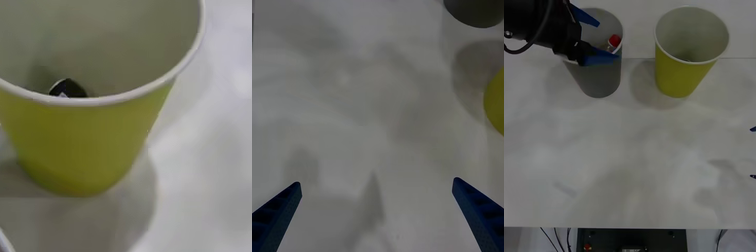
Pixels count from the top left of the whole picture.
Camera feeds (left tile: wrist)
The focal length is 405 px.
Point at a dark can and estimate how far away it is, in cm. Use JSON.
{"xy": [66, 86], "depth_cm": 49.7}
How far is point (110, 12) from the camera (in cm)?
43.8
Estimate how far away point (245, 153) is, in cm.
52.9
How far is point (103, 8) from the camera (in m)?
0.436
